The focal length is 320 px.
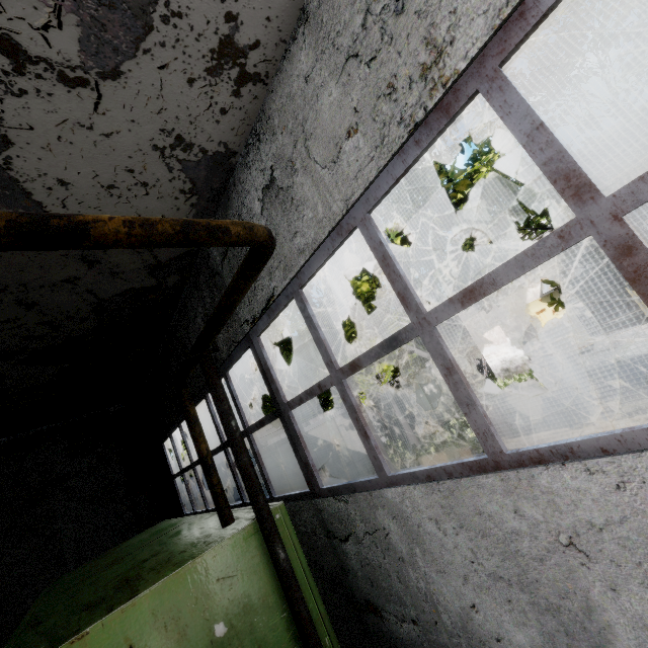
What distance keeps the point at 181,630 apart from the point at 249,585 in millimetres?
511

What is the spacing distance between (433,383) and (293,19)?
68.4 feet

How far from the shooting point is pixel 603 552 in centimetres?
200

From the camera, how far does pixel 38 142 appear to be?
3.05 m

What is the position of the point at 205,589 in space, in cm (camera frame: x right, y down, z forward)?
(-88, 197, 240)

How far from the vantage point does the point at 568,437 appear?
214 cm

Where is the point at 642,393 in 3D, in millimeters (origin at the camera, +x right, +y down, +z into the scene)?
(9913, 2159, 10086)

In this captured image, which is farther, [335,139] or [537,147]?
[335,139]

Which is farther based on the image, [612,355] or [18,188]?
[612,355]

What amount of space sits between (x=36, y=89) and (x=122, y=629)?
4114mm

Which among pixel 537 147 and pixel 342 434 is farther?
pixel 342 434

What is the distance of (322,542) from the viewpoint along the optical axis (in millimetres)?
4355

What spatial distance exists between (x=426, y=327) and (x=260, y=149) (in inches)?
114

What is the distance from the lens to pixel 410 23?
230 cm

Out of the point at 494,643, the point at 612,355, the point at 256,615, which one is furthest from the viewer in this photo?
the point at 612,355

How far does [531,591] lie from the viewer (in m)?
2.38

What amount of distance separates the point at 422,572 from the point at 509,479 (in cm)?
154

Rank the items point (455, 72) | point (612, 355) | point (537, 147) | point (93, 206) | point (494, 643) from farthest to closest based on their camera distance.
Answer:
point (612, 355)
point (93, 206)
point (494, 643)
point (455, 72)
point (537, 147)

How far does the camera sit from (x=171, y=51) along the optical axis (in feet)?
9.41

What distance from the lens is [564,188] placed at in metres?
1.87

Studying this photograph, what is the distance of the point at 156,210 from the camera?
438 cm

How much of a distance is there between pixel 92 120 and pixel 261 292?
7.89 ft

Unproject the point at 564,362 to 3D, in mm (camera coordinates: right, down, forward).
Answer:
(15319, 2483, 20641)
